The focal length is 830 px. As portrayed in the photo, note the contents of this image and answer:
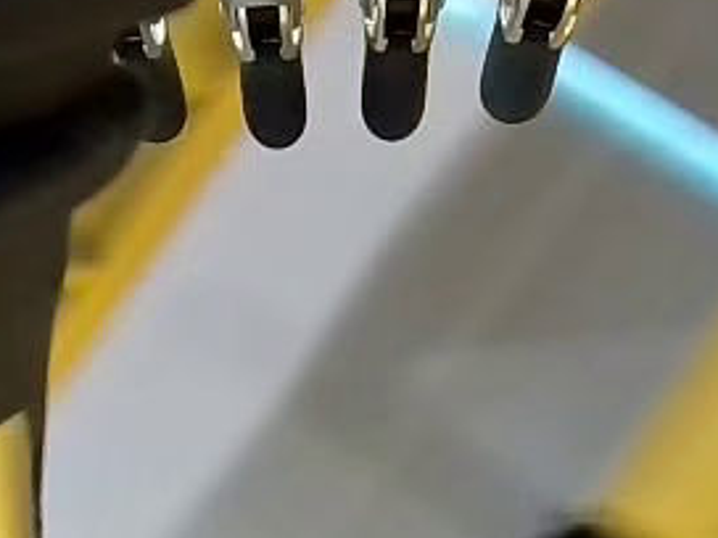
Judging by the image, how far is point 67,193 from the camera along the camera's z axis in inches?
2.34

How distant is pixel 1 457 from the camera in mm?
69

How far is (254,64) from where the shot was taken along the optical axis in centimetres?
18.3

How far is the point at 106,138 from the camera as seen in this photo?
2.43 inches

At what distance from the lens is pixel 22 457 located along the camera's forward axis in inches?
2.89

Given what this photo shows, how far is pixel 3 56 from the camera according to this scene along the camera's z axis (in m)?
0.049
